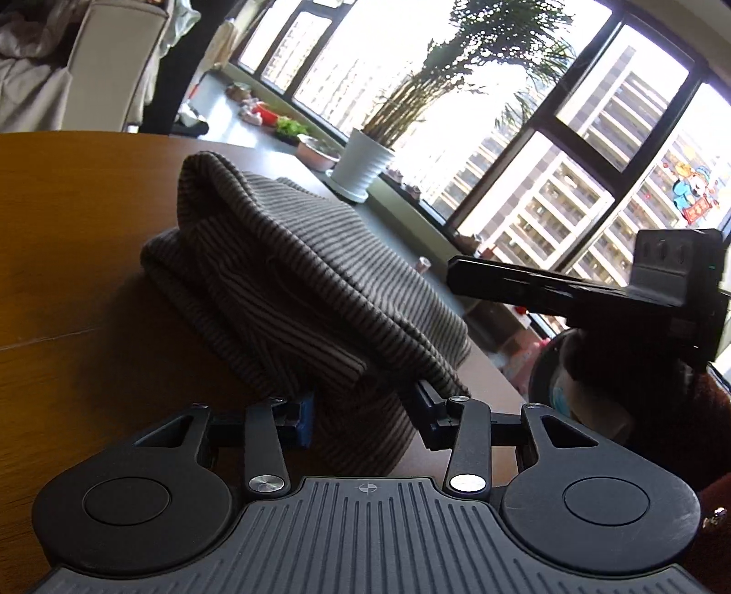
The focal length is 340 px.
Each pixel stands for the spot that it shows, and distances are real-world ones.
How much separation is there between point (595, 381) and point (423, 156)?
2.130 m

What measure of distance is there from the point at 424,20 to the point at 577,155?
57.24 inches

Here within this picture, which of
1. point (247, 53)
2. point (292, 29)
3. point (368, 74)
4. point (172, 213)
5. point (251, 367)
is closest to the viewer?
point (251, 367)

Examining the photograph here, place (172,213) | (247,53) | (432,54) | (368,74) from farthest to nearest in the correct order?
(247,53), (368,74), (432,54), (172,213)

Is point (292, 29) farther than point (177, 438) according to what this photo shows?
Yes

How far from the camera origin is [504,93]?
1619 mm

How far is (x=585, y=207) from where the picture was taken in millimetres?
1580

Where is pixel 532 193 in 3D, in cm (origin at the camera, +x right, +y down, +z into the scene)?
(97.7, -63.0, 174.6)

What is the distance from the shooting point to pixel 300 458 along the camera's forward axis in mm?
146

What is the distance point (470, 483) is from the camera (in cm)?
6.0

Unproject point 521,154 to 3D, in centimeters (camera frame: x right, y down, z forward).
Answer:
(91.5, -86.8, 171.8)

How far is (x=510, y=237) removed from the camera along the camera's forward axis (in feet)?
6.167

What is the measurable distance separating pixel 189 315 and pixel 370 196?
7.046ft

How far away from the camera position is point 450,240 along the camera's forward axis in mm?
2006

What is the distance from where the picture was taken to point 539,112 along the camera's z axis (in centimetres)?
154.7

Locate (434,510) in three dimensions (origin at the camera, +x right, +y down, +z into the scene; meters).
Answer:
(0.012, 0.038, 0.053)

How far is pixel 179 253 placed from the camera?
17.1 cm

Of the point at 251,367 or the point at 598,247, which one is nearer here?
the point at 251,367

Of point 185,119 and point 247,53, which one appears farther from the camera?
point 247,53

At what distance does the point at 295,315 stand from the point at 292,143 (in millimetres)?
2514

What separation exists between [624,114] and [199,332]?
219.5 centimetres

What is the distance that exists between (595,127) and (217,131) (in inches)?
88.13

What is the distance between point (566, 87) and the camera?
4.559ft
